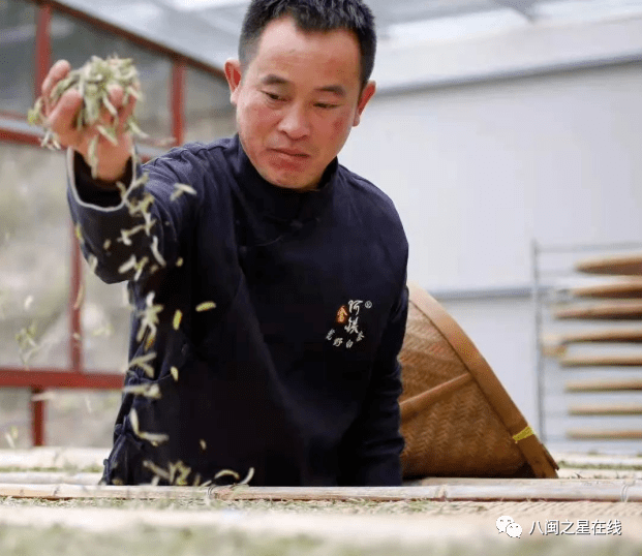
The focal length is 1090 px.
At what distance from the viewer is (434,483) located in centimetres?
205

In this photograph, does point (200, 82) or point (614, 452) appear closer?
point (614, 452)

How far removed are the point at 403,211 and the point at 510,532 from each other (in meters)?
6.20

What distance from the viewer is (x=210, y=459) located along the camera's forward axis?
5.40ft

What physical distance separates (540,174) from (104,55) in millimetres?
2618

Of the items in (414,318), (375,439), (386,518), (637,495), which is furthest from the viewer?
(414,318)

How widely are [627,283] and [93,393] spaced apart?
8.39 ft

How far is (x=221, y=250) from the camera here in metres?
1.57

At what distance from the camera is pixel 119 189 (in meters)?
1.17

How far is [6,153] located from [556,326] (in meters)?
3.46

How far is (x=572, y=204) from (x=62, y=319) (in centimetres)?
301

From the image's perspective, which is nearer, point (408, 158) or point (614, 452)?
point (614, 452)

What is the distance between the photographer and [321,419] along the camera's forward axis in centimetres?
170

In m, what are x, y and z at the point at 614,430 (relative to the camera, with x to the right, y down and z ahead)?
(1.59, 0.83, 5.91)

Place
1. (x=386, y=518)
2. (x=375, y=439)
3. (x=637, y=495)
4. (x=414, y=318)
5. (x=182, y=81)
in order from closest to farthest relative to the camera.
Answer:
(x=386, y=518) < (x=637, y=495) < (x=375, y=439) < (x=414, y=318) < (x=182, y=81)

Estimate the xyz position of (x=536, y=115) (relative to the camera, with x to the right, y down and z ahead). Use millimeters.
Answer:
(1276, -966, 6477)

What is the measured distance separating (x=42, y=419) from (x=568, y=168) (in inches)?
130

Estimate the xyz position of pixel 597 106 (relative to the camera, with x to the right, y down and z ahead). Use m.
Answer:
(1.60, -0.99, 6.32)

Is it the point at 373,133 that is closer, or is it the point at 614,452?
the point at 614,452

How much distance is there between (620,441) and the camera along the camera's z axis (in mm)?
6152

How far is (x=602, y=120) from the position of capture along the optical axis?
6.31 m

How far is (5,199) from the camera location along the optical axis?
4.73m

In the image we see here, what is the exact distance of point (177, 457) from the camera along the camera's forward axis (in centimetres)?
163
